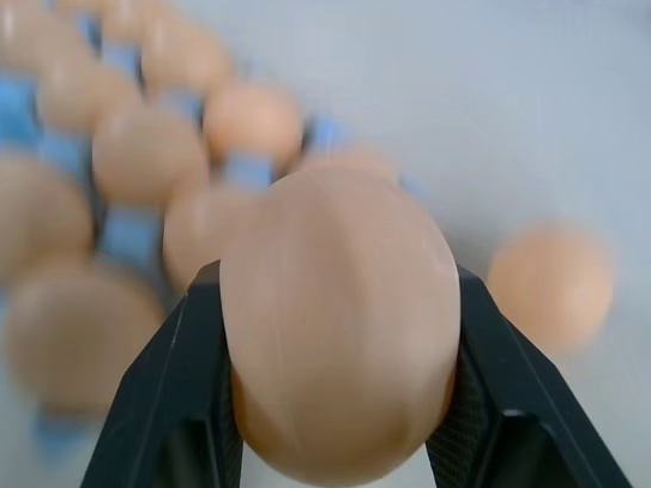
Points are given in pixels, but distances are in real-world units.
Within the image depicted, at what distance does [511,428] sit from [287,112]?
0.468 ft

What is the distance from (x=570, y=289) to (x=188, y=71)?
16.0 cm

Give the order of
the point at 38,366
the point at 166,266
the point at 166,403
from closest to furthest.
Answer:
the point at 166,403, the point at 38,366, the point at 166,266

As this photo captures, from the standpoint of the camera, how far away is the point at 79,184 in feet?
0.49

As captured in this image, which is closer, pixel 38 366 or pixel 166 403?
pixel 166 403

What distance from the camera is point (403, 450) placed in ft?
0.21

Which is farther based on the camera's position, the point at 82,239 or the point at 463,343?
the point at 82,239

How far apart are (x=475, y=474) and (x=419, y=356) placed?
1.7 centimetres

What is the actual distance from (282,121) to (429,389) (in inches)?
5.15

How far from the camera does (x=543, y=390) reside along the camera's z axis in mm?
61

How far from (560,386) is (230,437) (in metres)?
0.04

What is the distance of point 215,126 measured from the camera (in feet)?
0.54

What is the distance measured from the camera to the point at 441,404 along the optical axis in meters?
0.07

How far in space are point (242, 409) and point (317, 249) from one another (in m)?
0.02

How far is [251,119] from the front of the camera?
16.6 centimetres

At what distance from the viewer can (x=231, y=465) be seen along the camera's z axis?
0.06m

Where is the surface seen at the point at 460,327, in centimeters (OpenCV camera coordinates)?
(1.9, 1.2, 6.7)

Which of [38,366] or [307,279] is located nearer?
[307,279]

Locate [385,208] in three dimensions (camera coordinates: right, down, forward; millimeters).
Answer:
(8, -5, 68)

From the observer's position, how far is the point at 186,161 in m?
0.16

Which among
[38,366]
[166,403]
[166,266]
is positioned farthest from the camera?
[166,266]

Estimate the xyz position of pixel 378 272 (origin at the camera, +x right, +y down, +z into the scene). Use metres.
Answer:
(0.007, 0.004, 0.061)

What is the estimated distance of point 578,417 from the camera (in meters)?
0.06
